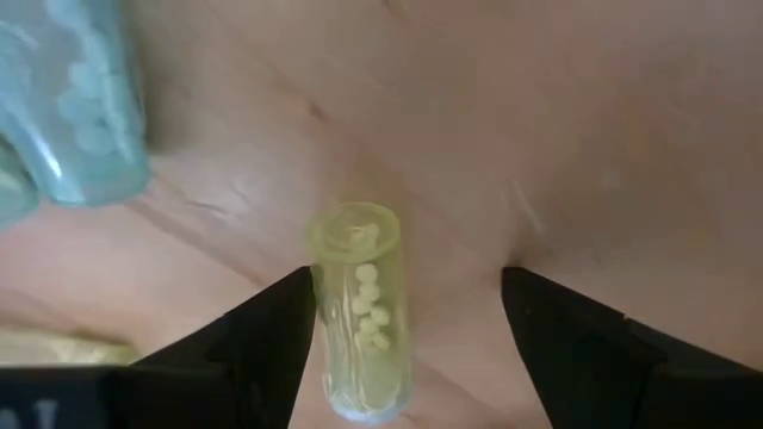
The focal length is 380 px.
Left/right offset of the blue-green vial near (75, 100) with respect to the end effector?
Left by 2.7 inches.
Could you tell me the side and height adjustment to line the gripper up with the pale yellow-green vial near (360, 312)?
Left by 0.6 inches; down by 0.2 inches.
